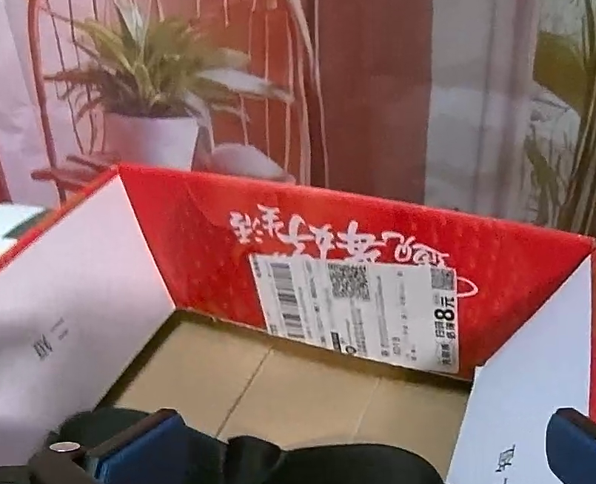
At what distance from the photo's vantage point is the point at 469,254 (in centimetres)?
28.2

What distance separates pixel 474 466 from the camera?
0.775 ft

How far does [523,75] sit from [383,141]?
157 mm

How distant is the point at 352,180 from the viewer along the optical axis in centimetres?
58.7

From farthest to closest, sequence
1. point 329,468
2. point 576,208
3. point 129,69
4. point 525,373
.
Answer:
point 129,69, point 576,208, point 329,468, point 525,373

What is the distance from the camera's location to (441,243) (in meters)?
0.286

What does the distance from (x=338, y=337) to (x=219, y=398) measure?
8.7cm

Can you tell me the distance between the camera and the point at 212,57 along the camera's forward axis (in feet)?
1.835

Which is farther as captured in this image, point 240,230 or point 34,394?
point 240,230

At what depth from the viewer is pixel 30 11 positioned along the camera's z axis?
615 millimetres

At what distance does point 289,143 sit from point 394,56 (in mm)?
154

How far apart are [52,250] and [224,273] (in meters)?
0.116

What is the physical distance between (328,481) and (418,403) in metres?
0.088

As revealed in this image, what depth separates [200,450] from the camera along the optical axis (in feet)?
0.987

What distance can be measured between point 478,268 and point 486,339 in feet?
0.156

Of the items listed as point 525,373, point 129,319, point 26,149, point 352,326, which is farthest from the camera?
point 26,149

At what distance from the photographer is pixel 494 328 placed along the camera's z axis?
0.974 ft

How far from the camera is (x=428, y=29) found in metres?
0.459

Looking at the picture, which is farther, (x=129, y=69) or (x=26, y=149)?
(x=26, y=149)

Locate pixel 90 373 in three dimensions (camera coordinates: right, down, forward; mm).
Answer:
(-135, 82, 332)

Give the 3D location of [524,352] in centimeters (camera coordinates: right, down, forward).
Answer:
(11.6, 5.7, 26.4)

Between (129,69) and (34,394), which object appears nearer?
(34,394)

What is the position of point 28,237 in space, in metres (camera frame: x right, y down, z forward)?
(-0.160, -0.005, 0.300)
